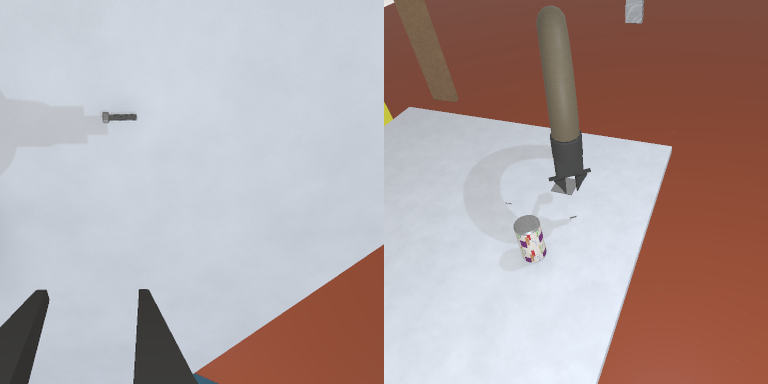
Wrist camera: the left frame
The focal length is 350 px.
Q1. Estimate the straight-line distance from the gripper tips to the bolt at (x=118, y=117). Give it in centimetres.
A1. 11.5 cm

